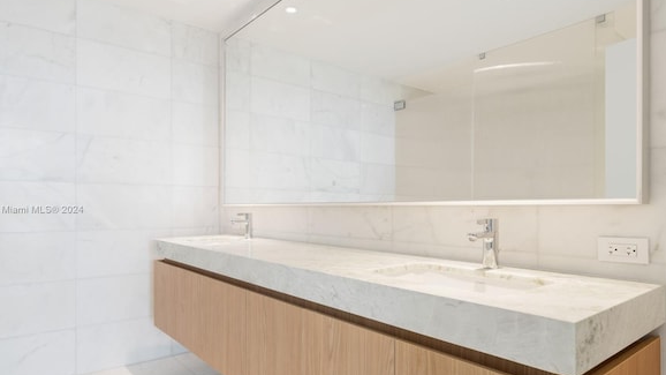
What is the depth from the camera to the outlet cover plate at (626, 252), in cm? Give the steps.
Edges: (597, 249), (649, 251)
Real size across the line of sight: about 15.1 cm
Size in pixels = sqrt((649 - 597)^2 + (251 - 249)^2) = 52 px
Focal length: about 420 px
Depth = focal length * real size / size in pixels = 420 * 15.1 / 52 = 122.0 cm
